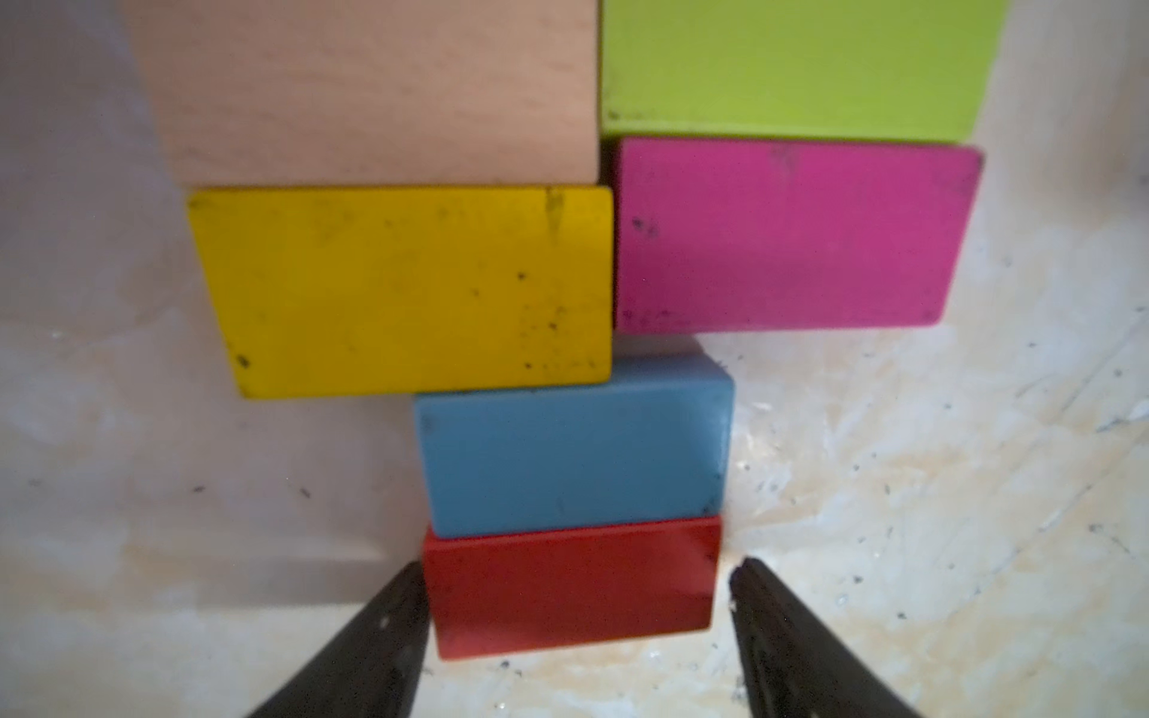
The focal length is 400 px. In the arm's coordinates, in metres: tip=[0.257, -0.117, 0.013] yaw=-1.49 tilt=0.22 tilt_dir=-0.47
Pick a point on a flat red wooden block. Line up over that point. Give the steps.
Flat red wooden block: at (573, 591)
Spot straight below the gripper: (581, 583)
Error right in the picture ≈ -0.002 m
Error up in the picture ≈ 0.007 m
Picture right, in the arm's axes = (cos(yaw), sin(yaw)) = (cos(-1.49), sin(-1.49)) = (0.081, -0.997)
Picture up, in the arm's axes = (-sin(yaw), cos(yaw)) = (0.997, 0.081)
Move = error right · picture right + error up · picture up = -0.002 · (0.081, -0.997) + 0.007 · (0.997, 0.081) = (0.007, 0.003) m
New position = tip + move = (0.257, -0.117) + (0.007, 0.003) = (0.264, -0.114) m
Distance to move = √(0.007² + 0.003²) = 0.008 m
Lined up already (within 0.02 m)? 0.008 < 0.02, so yes
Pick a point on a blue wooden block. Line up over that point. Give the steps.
Blue wooden block: at (573, 456)
Spot straight below the gripper: (581, 583)
Error right in the picture ≈ -0.002 m
Error up in the picture ≈ 0.036 m
Picture right, in the arm's axes = (cos(yaw), sin(yaw)) = (cos(-1.49), sin(-1.49)) = (0.081, -0.997)
Picture up, in the arm's axes = (-sin(yaw), cos(yaw)) = (0.997, 0.081)
Move = error right · picture right + error up · picture up = -0.002 · (0.081, -0.997) + 0.036 · (0.997, 0.081) = (0.036, 0.005) m
New position = tip + move = (0.257, -0.117) + (0.036, 0.005) = (0.293, -0.112) m
Distance to move = √(0.036² + 0.005²) = 0.036 m
Lined up already (within 0.02 m)? 0.036 ≥ 0.02, so no
